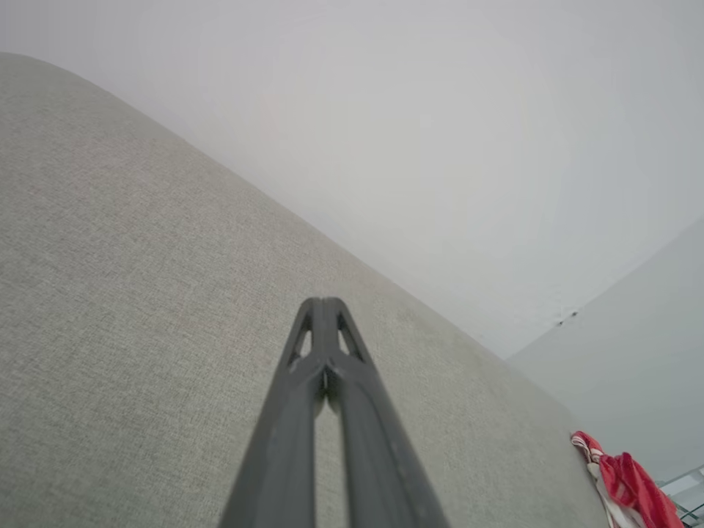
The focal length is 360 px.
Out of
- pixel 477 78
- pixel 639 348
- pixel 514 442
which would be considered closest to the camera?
pixel 514 442

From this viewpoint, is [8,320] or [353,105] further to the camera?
[353,105]

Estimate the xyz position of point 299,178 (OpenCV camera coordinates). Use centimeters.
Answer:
(-9.2, -15.2, 63.7)

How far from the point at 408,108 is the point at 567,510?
0.559 meters

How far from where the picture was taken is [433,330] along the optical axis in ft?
1.611

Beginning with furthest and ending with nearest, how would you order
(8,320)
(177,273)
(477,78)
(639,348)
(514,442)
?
(639,348) > (477,78) > (514,442) > (177,273) > (8,320)

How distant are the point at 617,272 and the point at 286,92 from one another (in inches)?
29.51

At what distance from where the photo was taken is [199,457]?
7.45 inches

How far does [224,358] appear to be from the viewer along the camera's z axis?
0.236 metres

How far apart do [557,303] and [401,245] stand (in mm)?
385

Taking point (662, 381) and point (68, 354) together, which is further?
point (662, 381)

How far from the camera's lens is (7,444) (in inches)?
5.60

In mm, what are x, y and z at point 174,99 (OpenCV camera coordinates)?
(-285, -266, 555)

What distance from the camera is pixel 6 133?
255mm

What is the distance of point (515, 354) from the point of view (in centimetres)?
92.5

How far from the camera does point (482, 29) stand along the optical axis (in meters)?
0.517

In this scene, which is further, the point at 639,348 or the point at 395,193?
the point at 639,348

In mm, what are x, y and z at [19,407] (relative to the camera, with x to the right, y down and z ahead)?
(-151, 66, 152)

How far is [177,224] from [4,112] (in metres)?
0.172

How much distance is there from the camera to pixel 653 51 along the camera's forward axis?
1.761 feet

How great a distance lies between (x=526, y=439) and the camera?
1.450 feet

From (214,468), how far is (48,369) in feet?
0.323

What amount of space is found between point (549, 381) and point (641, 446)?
461 mm
